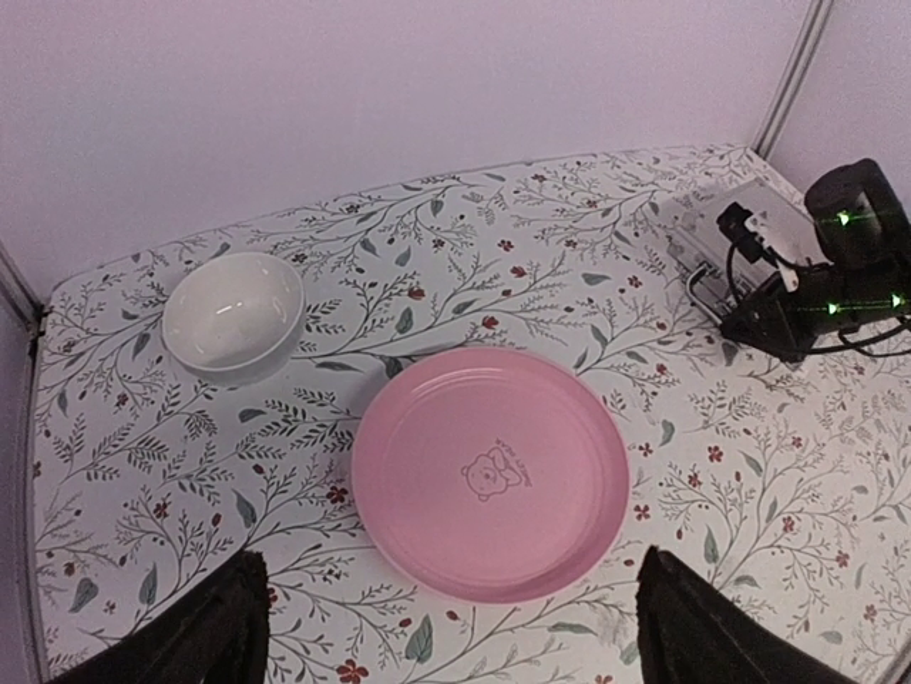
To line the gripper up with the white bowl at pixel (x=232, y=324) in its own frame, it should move 185 mm left and 68 mm down.
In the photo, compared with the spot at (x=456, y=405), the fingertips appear lower.
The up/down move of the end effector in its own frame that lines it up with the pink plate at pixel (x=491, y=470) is 149 mm down.
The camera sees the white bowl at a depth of 381 mm.
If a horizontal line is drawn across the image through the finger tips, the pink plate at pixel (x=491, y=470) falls above it.
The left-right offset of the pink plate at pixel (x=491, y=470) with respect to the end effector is 28 mm right.
